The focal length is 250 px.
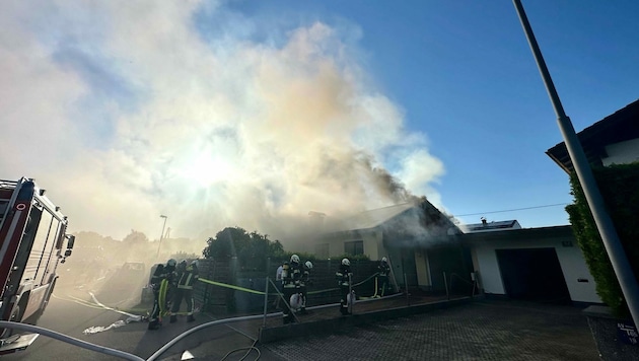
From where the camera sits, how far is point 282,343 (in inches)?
223

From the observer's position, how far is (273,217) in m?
20.9

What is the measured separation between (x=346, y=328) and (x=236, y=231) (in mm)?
6855

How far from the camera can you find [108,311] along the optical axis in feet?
30.5

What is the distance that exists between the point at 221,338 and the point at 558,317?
35.5 ft

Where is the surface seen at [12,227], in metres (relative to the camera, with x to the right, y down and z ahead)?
(-5.15, 0.79, 4.20)

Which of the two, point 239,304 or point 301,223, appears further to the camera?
point 301,223

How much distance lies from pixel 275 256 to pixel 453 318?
7116 millimetres

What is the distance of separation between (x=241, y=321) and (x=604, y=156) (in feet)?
40.8

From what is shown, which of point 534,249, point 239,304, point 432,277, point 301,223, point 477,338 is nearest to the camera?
point 477,338

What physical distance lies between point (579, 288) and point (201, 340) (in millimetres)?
15006

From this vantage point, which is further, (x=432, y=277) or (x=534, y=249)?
(x=432, y=277)

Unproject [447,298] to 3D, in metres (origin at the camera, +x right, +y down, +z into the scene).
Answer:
(5.91, 5.45, 11.53)

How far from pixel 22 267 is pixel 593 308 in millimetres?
10602

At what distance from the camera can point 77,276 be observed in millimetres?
24438

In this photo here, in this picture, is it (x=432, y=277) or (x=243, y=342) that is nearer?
(x=243, y=342)

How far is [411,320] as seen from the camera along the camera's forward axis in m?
8.23

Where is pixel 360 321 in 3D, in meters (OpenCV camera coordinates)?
(1.25, 4.29, 7.59)

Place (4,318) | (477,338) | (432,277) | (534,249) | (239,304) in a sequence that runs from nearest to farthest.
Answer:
(4,318) < (477,338) < (239,304) < (534,249) < (432,277)

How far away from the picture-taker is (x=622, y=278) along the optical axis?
3.13 m

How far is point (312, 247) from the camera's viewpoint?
20.5 meters

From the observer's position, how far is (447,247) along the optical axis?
51.4ft

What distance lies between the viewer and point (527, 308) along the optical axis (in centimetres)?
1027
